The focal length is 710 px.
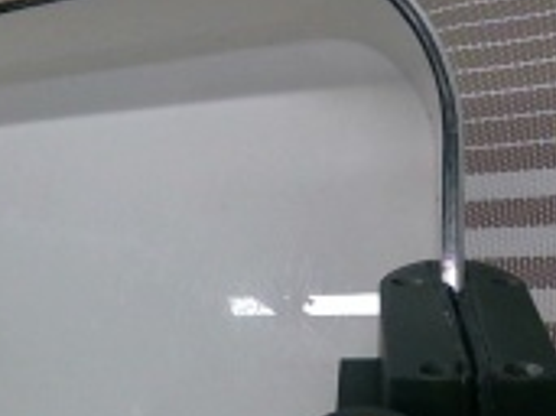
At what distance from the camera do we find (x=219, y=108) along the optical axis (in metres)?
0.156

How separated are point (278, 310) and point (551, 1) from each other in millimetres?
199

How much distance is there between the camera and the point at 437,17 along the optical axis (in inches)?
11.72

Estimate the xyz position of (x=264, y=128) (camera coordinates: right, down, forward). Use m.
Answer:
(-0.002, -0.016, 0.148)

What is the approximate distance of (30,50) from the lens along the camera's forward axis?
17.4cm

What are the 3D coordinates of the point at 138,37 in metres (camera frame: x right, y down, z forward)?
(-0.029, -0.036, 0.162)

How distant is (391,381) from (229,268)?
0.074 metres

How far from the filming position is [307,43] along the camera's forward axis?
147mm

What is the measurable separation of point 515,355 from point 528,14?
23.0 cm

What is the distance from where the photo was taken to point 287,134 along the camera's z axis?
0.471 feet

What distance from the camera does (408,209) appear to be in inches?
4.90

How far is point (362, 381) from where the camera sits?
8.2 centimetres

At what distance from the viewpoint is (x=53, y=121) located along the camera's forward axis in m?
0.178

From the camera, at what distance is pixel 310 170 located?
0.453ft

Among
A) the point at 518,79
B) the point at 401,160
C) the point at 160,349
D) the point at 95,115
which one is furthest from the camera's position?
the point at 518,79

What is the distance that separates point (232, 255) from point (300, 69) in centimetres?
4.0

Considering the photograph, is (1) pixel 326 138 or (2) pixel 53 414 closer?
(1) pixel 326 138

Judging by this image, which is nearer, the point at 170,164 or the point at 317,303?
the point at 317,303

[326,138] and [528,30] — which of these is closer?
[326,138]

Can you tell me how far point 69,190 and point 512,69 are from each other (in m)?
0.167

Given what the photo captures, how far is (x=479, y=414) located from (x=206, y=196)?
0.090 meters

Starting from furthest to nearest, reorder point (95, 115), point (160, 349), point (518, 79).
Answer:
point (518, 79) → point (95, 115) → point (160, 349)

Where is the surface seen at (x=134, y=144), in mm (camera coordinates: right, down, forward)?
(-31, -14, 167)
